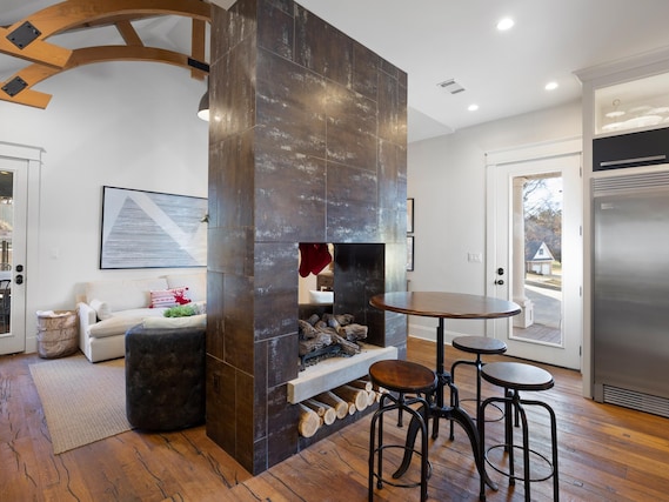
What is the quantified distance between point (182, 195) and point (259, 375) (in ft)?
14.2

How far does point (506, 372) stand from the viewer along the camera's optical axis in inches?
74.2

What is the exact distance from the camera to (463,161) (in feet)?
15.5

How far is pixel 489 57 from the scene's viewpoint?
3.01 meters

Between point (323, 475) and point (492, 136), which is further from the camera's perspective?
point (492, 136)

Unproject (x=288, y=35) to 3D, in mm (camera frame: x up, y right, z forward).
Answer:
(1365, -292, 2176)

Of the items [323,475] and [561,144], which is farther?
[561,144]

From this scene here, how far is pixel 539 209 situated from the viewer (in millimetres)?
4157

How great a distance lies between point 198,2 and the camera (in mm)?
3139

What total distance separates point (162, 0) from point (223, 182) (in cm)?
210

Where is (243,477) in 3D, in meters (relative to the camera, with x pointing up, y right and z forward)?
(-1.30, -0.52, 1.97)

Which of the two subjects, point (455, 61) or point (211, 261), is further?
point (455, 61)

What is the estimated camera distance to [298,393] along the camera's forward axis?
2145mm

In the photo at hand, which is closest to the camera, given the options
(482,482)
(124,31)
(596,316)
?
(482,482)

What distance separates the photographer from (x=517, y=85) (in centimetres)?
351

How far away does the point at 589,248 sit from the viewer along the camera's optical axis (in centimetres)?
314

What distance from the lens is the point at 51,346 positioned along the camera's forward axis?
3983 millimetres

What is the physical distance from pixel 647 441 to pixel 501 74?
319 centimetres

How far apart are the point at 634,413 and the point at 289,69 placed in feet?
12.4

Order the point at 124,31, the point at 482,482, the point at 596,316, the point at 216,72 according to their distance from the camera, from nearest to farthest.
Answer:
the point at 482,482
the point at 216,72
the point at 596,316
the point at 124,31

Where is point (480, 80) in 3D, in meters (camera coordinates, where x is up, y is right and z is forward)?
(1.69, 1.44, 3.42)

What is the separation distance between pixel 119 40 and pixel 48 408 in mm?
4754

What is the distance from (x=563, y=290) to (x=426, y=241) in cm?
181
